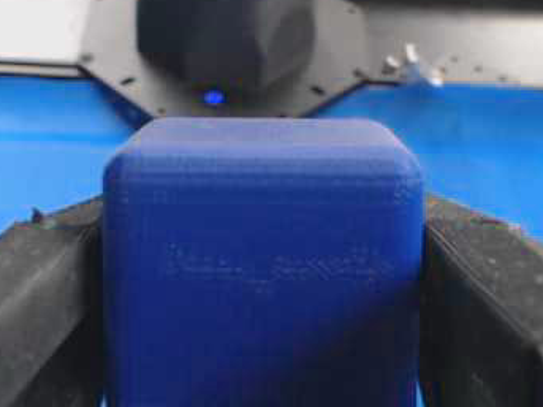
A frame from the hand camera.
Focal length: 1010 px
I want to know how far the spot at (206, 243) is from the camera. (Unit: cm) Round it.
The depth is 13 centimetres.
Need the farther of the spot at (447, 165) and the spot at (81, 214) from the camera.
the spot at (447, 165)
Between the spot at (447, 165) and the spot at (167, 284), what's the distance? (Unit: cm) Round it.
Around 54 centimetres, point to point.
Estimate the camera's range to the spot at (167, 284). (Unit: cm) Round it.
14 centimetres.
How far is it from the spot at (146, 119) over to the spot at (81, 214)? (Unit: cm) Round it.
My estimate is 50 centimetres.
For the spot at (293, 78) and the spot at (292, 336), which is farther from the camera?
Probably the spot at (293, 78).
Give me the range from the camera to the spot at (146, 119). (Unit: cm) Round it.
Looks like 64 centimetres.
